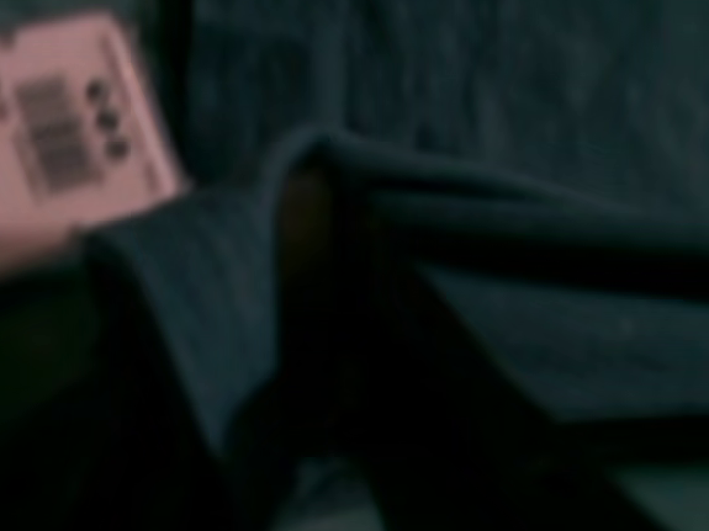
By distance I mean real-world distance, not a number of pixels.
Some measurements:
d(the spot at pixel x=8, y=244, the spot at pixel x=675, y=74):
0.189 meters
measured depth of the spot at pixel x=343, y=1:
0.172 meters
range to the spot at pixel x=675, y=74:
0.208 meters
